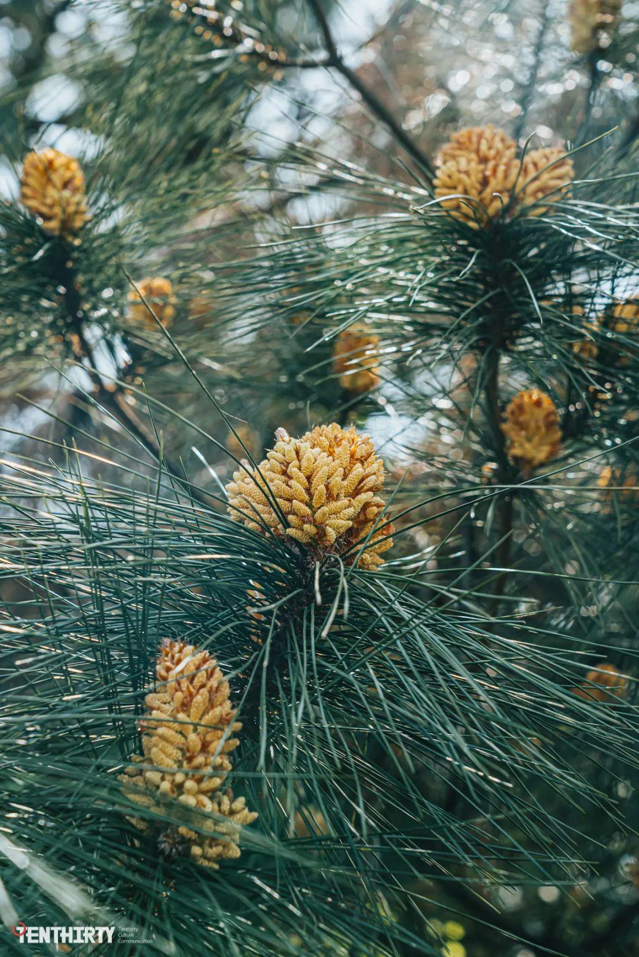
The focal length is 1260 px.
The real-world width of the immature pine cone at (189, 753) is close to thirty-three millimetres.
